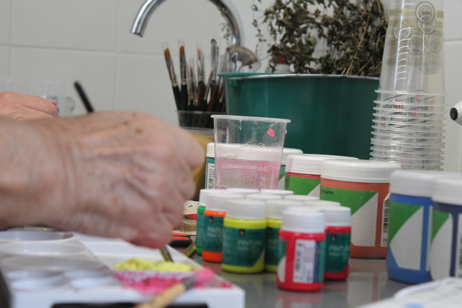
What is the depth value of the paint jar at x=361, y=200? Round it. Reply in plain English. Around 30 in.
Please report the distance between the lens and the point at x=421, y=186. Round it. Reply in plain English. Approximately 27 in.
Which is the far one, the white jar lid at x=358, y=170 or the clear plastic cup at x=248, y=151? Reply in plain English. The clear plastic cup is further.
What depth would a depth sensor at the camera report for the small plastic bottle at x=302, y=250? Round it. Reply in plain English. I'd estimate 25 in.
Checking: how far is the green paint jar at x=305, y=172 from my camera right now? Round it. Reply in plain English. Its depth is about 33 in.
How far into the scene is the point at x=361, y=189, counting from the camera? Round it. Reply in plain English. Maybe 30 in.
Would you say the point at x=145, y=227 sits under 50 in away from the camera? yes
